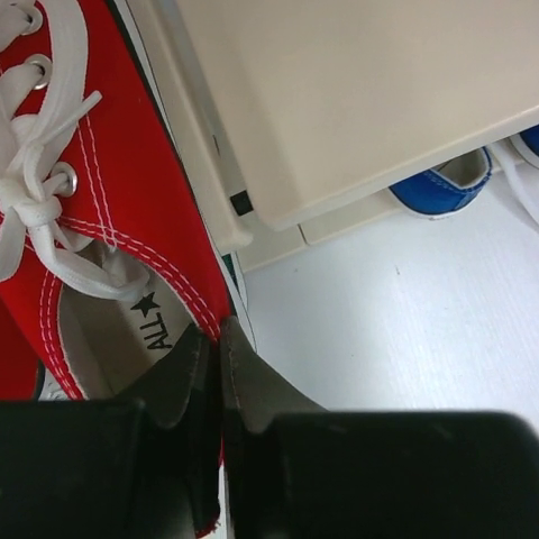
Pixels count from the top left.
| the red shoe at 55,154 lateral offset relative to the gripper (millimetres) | 45 to the left |
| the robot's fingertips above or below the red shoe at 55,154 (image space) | below |
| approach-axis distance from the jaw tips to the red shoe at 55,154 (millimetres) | 22 |
